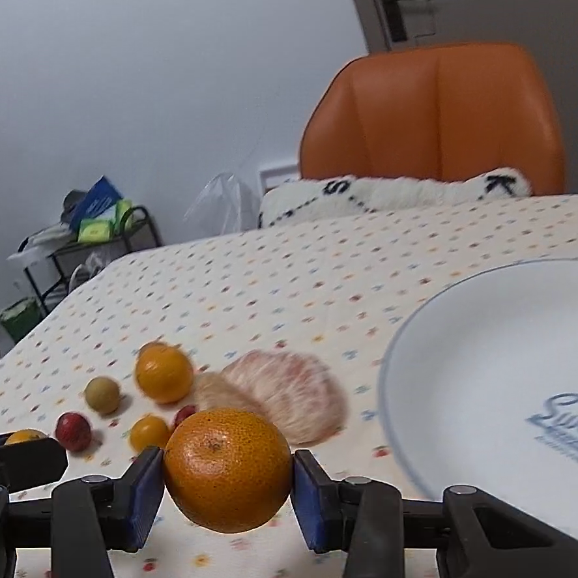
[request] Tell me if the larger orange seen at 228,459 is wider than 2 centimetres.
[reply] Yes.
[request] Range to the dotted cloth seen at 330,289 (cm)? No need to be exact. Write numbers in words.
[reply] Thirty-eight centimetres.
[request] Find which of the white plate seen at 572,389 and the larger orange seen at 228,459 lies farther from the camera.
[reply] The white plate.
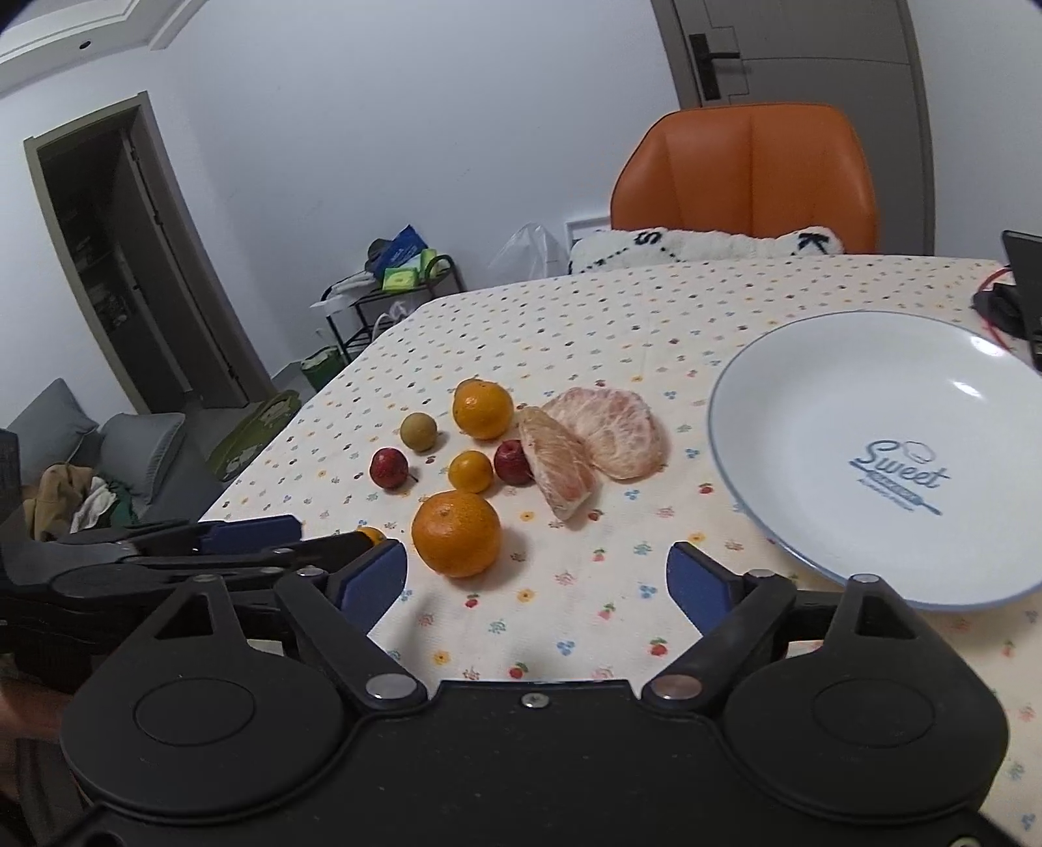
[request] Range to the white plate seen at 880,442 (cm)? No need to be exact. Write numbers in words.
[reply] Twenty-one centimetres.
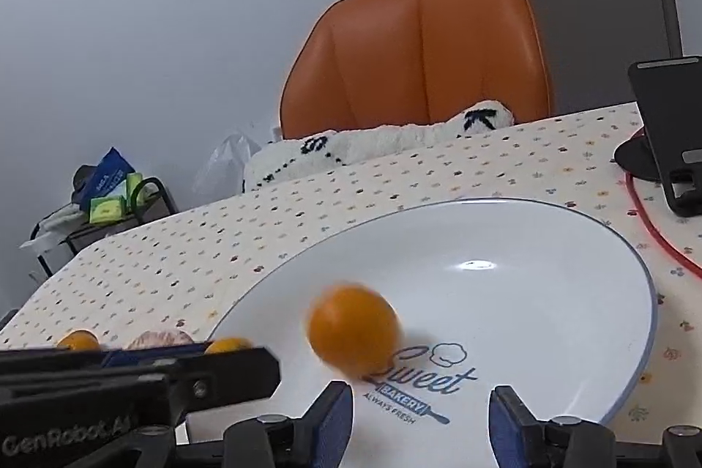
[request] Range to the larger orange seen at 352,328 (cm)? No need to be exact. Write numbers in words.
[reply] Twenty-three centimetres.
